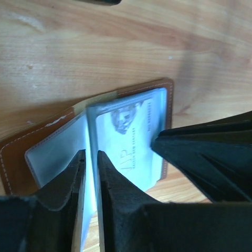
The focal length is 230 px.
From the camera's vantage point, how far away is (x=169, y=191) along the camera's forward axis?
0.273 metres

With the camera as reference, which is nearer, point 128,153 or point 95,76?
point 95,76

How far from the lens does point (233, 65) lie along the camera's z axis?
0.265 m

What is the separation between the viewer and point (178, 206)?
0.111ft

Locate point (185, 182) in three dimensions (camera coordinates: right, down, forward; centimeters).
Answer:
(7.1, 6.9, 28.9)

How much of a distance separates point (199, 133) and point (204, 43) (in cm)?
9.1

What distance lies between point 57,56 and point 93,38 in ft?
0.091

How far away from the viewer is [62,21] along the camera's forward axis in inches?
5.12

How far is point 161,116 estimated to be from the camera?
0.199m

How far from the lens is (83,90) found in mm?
155

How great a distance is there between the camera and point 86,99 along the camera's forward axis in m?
0.158

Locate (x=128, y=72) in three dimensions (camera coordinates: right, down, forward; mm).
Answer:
(2, -41, 175)

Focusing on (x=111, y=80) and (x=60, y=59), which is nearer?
(x=60, y=59)

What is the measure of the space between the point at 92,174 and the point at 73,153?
27 mm

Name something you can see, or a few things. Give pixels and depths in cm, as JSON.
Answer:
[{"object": "pale credit card", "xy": [126, 137], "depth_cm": 17.6}]

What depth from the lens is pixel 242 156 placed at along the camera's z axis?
0.514 feet

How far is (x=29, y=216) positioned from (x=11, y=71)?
113mm
